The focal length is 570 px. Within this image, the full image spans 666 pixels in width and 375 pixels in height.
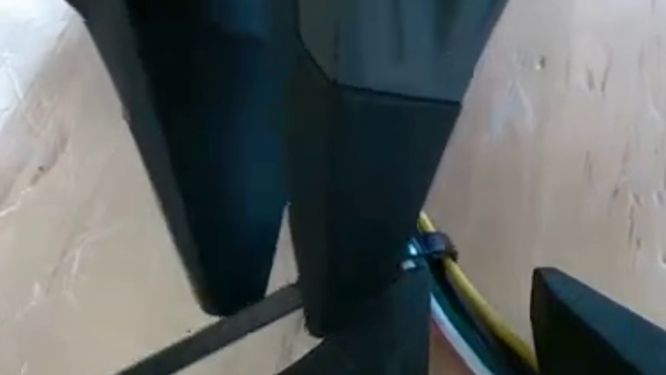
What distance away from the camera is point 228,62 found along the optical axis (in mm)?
102

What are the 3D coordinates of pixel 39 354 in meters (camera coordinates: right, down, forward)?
(-0.062, 0.036, 0.131)

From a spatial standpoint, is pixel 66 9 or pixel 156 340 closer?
pixel 156 340

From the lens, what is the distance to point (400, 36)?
69 millimetres

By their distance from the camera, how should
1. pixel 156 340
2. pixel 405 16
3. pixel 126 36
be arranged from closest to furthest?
1. pixel 405 16
2. pixel 126 36
3. pixel 156 340

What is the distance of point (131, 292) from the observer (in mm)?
132

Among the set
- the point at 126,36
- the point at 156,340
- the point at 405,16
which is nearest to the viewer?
the point at 405,16

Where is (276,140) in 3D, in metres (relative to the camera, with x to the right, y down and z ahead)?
(-0.010, -0.008, 0.106)

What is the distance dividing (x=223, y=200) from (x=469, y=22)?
1.92 inches

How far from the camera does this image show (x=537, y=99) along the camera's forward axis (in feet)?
0.41

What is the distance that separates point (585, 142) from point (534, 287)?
35 mm

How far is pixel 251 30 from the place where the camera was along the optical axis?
106 mm

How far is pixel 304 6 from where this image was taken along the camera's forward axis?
66mm

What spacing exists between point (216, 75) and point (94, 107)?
0.07m

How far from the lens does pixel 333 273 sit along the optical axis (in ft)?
0.25

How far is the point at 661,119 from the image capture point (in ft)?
0.37

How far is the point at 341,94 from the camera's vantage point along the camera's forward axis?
0.07 m

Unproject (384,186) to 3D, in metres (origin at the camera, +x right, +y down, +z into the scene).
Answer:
(0.007, 0.000, 0.075)

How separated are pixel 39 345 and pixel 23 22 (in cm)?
9.7

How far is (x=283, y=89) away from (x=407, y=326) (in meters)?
0.04

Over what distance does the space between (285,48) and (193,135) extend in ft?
0.10

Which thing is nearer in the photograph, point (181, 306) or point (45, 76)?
point (181, 306)

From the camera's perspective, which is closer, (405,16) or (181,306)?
(405,16)
